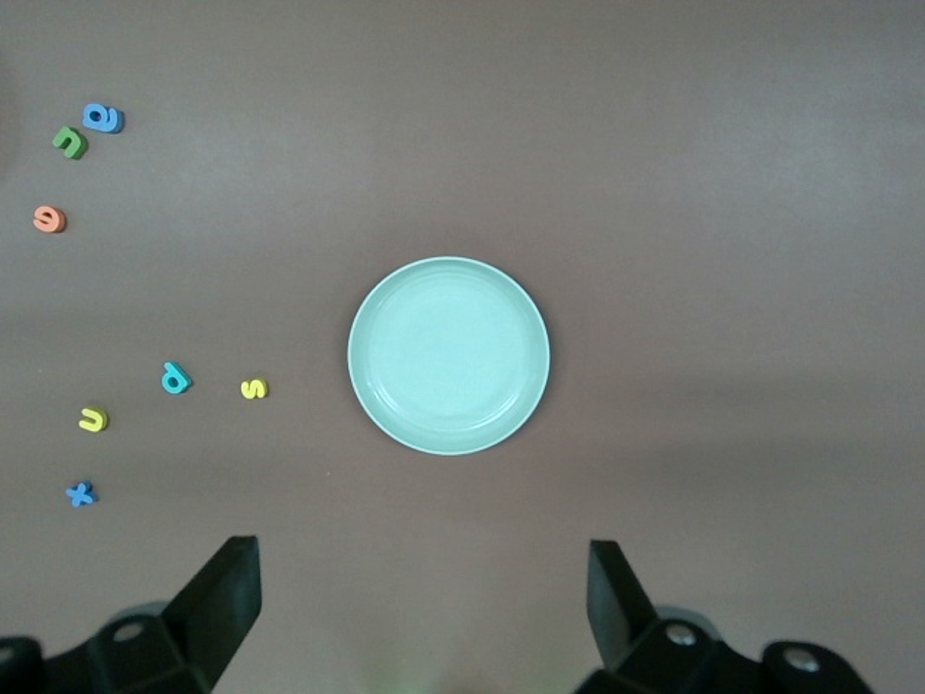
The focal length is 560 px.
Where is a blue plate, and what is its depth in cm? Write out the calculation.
Position in the image: (448, 350)
Endpoints: (349, 356), (549, 356)
Size in the image = 549 − 349 = 200 px
Actual size ≈ 19.8 cm
Distance = focal length × actual size ÷ size in the image = 560 × 19.8 ÷ 200 = 55.4 cm
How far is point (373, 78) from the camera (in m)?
0.53
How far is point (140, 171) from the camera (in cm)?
55.4
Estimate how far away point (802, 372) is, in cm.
56.0
